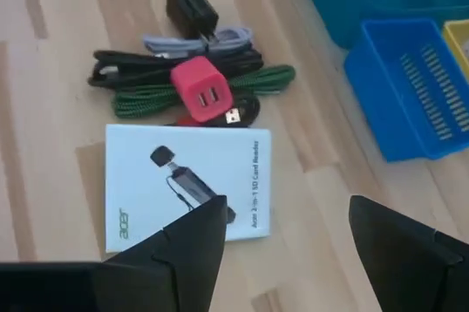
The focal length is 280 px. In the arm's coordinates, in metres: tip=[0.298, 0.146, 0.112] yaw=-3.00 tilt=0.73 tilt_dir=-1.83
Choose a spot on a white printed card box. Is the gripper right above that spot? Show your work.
White printed card box: pixel (187, 186)
Going straight down, the gripper lands at: (222, 226)
Offset right in the picture ~ -0.032 m
Offset up in the picture ~ 0.024 m
Picture right, in the arm's axes = (cos(yaw), sin(yaw)) = (cos(-3.00), sin(-3.00)) = (-0.990, -0.141)
Picture up, in the arm's axes = (-sin(yaw), cos(yaw)) = (0.141, -0.990)
Move = offset right * picture right + offset up * picture up = -0.032 * (-0.990, -0.141) + 0.024 * (0.141, -0.990) = (0.035, -0.019) m
New position = tip + move = (0.298, 0.146) + (0.035, -0.019) = (0.333, 0.127) m
Distance to move = sqrt(0.035**2 + (-0.019)**2) = 0.040 m
Lined up (within 0.02 m)? 0.040 >= 0.02, so no
